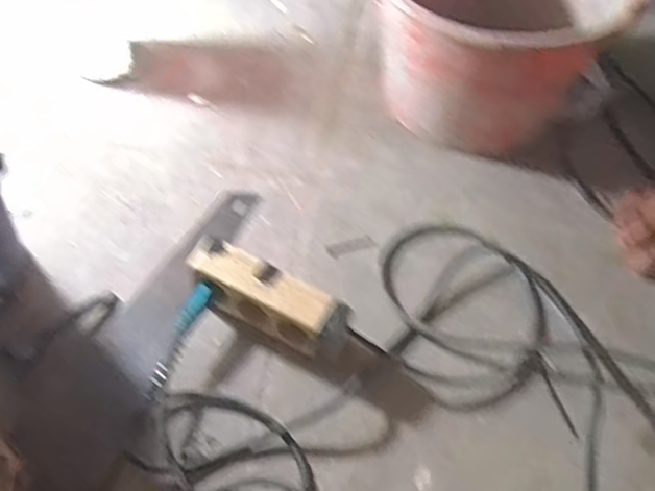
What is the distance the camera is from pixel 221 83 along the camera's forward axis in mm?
884

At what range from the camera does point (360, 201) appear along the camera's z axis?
0.776 m

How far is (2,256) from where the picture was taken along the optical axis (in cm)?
60.9

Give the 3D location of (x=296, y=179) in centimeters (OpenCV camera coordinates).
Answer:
(-3.6, -7.5, 79.0)

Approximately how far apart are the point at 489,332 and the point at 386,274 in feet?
0.368

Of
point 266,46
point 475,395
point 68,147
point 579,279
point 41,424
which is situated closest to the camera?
point 41,424

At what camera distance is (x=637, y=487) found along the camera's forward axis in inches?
24.75

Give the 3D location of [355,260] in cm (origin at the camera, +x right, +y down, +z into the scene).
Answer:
(2.7, 1.5, 73.3)

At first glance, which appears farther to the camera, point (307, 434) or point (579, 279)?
point (579, 279)

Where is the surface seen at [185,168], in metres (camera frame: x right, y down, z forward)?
(-0.161, -0.087, 0.772)

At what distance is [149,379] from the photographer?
62.8 cm

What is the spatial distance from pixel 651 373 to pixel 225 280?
399mm

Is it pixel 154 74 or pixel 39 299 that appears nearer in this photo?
pixel 39 299

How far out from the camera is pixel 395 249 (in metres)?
0.745

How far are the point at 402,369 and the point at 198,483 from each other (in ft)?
0.697

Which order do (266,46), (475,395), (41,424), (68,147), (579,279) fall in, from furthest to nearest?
(266,46), (68,147), (579,279), (475,395), (41,424)

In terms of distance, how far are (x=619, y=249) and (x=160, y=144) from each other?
51.0cm

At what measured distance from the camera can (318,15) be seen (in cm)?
96.9

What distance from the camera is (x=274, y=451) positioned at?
0.610 meters

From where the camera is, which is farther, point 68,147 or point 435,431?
point 68,147

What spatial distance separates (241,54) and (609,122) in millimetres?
454

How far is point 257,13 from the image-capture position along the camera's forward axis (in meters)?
0.950

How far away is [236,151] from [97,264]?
20.7 centimetres
